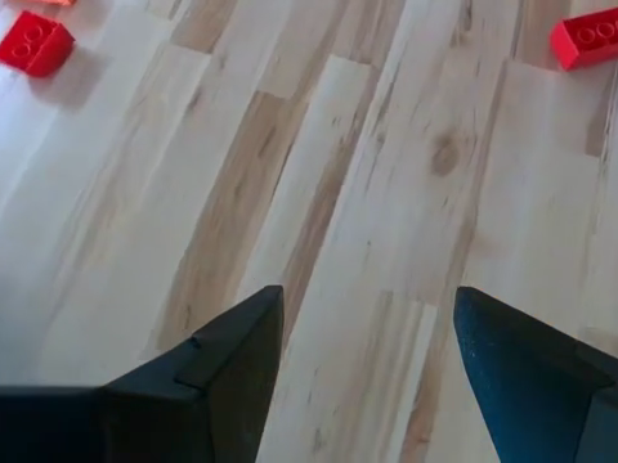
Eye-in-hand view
Camera distance of point (196, 220)? Reply in plain English.
=> In camera coordinates, point (196, 220) has a depth of 11.8 inches.
Guess how far point (561, 194) is from the lens. Reply in plain English.
=> Seen from the camera, point (561, 194) lies at a depth of 11.4 inches.
Could you work out the distance between point (196, 220) and point (561, 194)? Reply in plain English.
=> The 3D distance between point (196, 220) and point (561, 194) comes to 10.4 inches.
